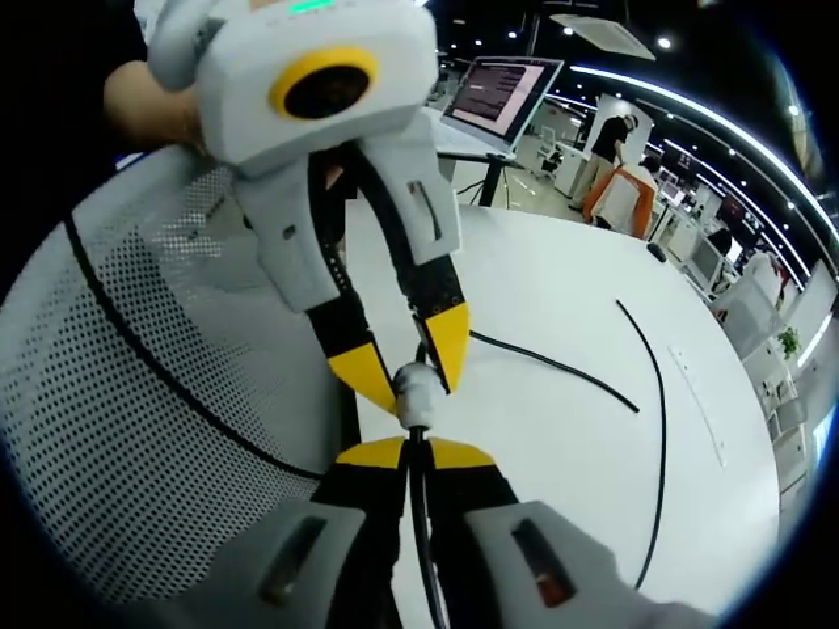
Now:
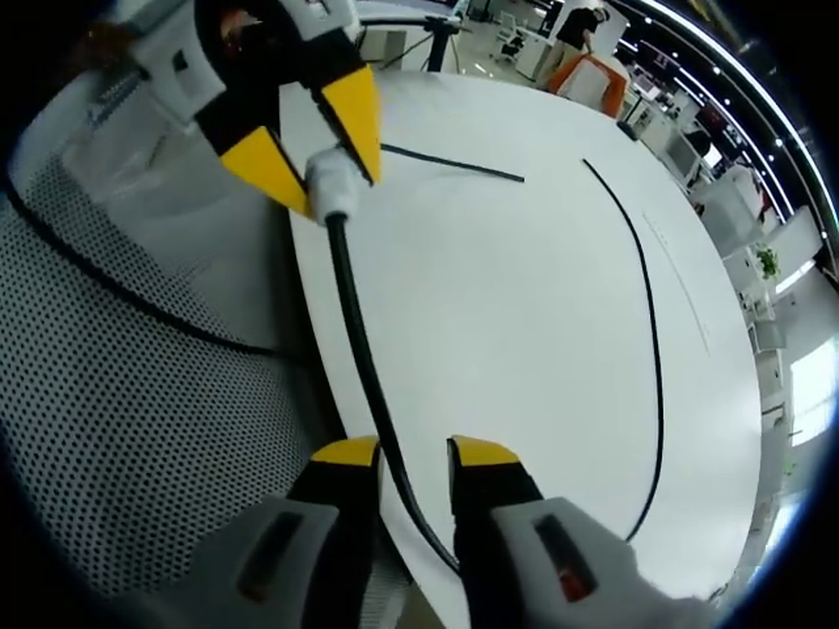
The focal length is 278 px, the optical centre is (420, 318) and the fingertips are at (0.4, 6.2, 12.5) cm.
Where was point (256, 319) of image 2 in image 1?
[309, 445]
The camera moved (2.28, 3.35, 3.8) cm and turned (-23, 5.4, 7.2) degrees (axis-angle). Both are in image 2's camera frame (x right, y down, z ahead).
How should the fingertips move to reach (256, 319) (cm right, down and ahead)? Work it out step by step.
Match in image 1: (309, 445)
Lens distortion: too large to triangulate
Depth by eye ≈ 19.1 cm
Right of the camera ≈ -12.9 cm
Down from the camera ≈ 0.1 cm
From the fingertips = (right, down, depth) - fingertips = (-12.9, 0.1, 19.1) - (0.4, 6.2, 12.5) = (-13.3, -6.1, 6.6) cm
Would closing now pinch that exact spot? no
